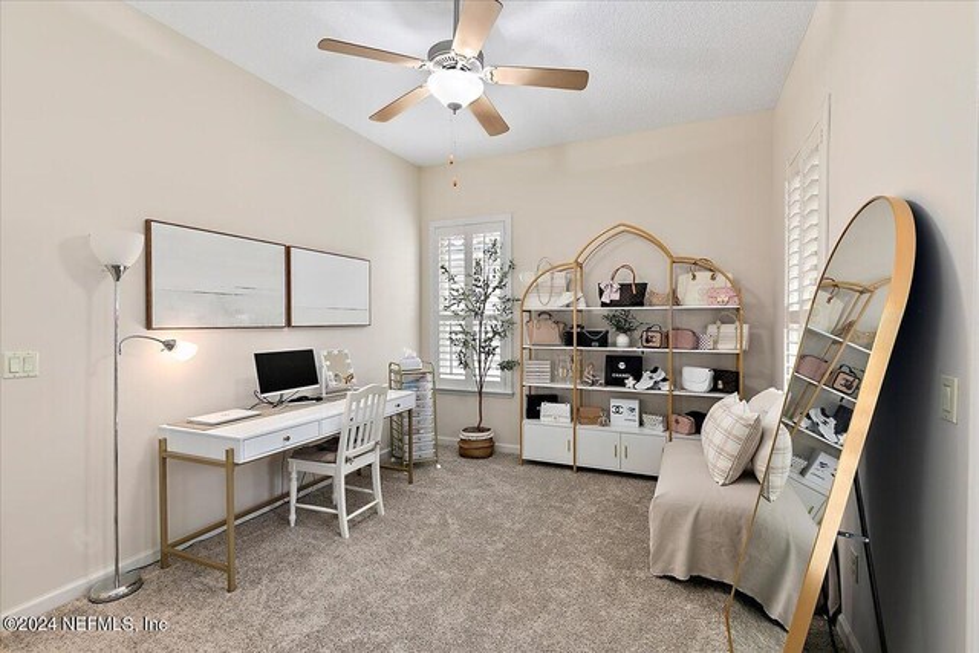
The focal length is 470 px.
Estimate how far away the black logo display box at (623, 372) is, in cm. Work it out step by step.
Endpoints: (604, 370), (643, 370)
True size: about 33.8 cm
Size in pixels = 643 - 604 = 39 px
Depth = focal length * true size / size in pixels = 470 * 33.8 / 39 = 407.3 cm
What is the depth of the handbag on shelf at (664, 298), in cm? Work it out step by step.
Endpoints: (645, 300), (678, 300)
True size: about 28.4 cm
Size in pixels = 678 - 645 = 33 px
Depth = focal length * true size / size in pixels = 470 * 28.4 / 33 = 404.5 cm
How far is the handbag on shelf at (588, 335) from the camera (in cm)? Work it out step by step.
Endpoints: (562, 335), (608, 336)
True size: about 41.6 cm
Size in pixels = sqrt((608 - 562)^2 + (336 - 335)^2) = 46 px
Depth = focal length * true size / size in pixels = 470 * 41.6 / 46 = 425.0 cm
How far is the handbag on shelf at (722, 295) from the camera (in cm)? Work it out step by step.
Endpoints: (706, 296), (738, 297)
True size: about 26.3 cm
Size in pixels = sqrt((738 - 706)^2 + (297 - 296)^2) = 32 px
Depth = focal length * true size / size in pixels = 470 * 26.3 / 32 = 386.3 cm
